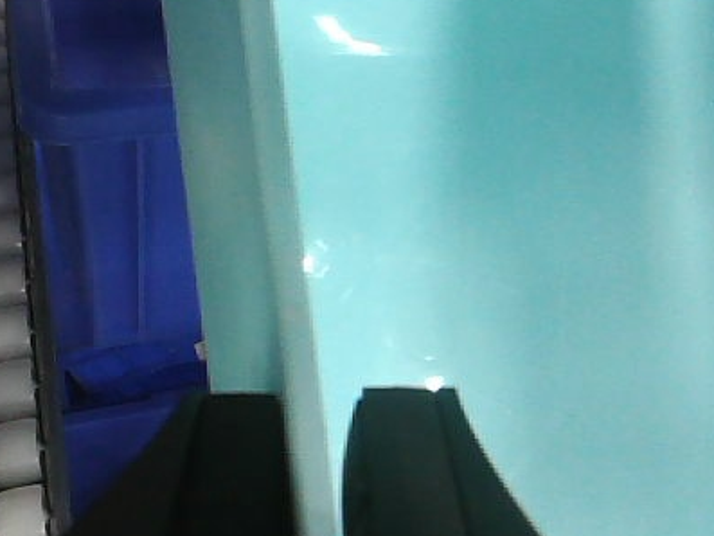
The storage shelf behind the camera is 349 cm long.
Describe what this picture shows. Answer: Two dark gripper fingers straddle the edge of a glossy light teal surface, with blue plastic containers and a row of grey rollers to the left.
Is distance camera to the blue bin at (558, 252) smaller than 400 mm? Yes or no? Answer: Yes
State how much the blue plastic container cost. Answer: Can't tell from the photo
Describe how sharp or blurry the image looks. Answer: Somewhat blurry and soft
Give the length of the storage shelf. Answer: 349 cm
